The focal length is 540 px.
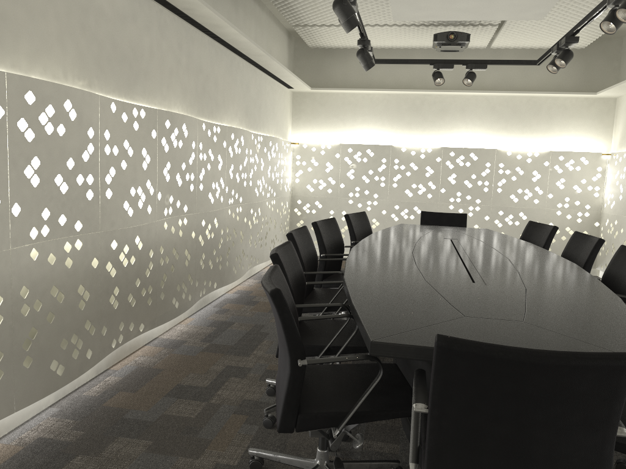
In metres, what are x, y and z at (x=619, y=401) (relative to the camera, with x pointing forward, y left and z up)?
(1.17, -0.66, -0.36)

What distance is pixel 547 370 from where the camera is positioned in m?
1.14

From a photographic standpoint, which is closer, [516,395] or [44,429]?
[516,395]

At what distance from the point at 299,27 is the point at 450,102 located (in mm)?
2062

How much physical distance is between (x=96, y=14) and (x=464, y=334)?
7.34 ft

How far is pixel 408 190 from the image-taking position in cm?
657

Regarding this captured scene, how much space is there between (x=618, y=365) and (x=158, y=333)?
113 inches

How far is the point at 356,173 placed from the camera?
21.4 feet

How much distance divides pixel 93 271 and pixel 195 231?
125 cm

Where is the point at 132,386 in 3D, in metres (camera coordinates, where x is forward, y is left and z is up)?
(2.68, 0.89, -0.75)

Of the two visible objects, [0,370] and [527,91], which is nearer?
[0,370]

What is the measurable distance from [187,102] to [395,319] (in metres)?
2.57

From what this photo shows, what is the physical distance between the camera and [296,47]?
6621 millimetres

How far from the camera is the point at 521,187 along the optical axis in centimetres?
619

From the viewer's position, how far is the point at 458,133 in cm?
639

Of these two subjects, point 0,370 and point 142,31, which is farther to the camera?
point 142,31

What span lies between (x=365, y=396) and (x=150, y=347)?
1.99m

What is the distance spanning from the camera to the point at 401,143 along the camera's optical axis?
6.52 metres

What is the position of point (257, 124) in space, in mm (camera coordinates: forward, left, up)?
(5303, 547, 1073)

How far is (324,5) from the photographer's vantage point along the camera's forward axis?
4.64m

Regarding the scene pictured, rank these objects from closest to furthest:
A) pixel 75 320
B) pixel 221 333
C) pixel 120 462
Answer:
pixel 120 462 < pixel 75 320 < pixel 221 333

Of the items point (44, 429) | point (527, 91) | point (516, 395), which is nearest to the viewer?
point (516, 395)

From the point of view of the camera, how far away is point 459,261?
2840 millimetres
